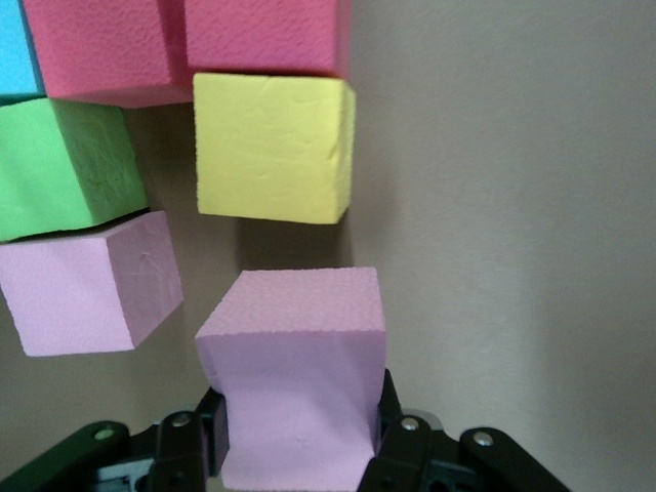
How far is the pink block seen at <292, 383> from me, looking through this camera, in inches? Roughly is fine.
5 in
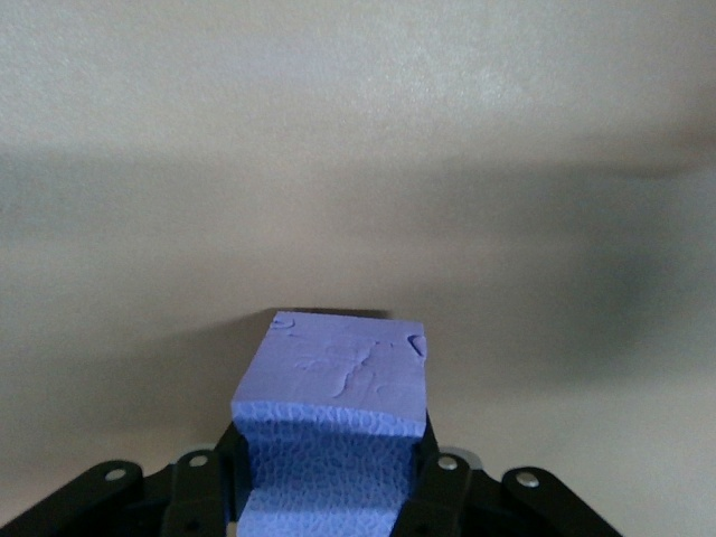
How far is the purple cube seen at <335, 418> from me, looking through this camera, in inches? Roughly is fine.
5 in
